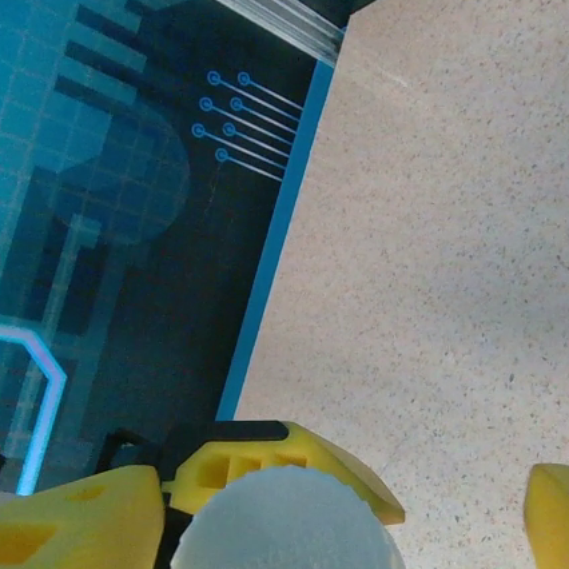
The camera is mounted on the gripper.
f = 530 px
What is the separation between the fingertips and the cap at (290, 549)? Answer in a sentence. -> From the end effector fingertips to the cap at (290, 549) it is 1.3 centimeters.
